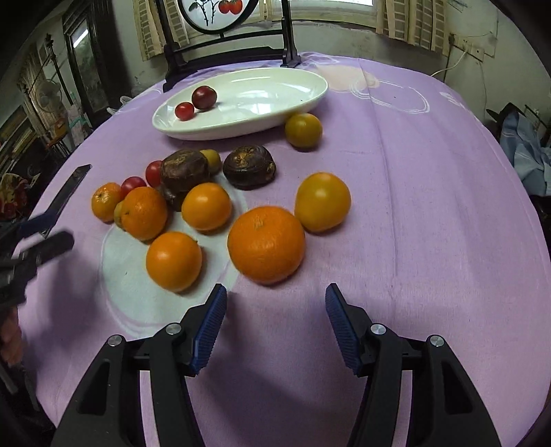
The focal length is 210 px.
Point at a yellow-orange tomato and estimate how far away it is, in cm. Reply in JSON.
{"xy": [324, 200], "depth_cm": 12.8}
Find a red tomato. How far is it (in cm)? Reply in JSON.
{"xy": [184, 110], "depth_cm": 24.7}
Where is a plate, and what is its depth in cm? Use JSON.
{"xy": [257, 100], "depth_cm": 27.3}
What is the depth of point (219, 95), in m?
0.308
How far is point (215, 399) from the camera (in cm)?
9.3
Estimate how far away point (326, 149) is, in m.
0.199
